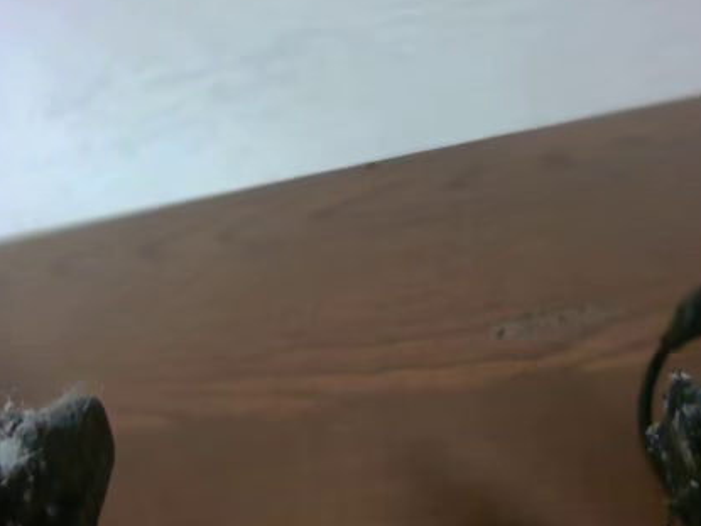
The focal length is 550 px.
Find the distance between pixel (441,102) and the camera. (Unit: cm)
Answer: 57.2 centimeters.
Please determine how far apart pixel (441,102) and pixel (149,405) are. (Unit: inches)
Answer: 15.9 inches.
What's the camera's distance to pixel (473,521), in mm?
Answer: 251 millimeters.
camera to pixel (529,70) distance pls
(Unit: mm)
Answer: 544 millimeters.
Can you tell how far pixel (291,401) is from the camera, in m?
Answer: 0.347 meters.
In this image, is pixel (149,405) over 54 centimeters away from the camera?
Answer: No.
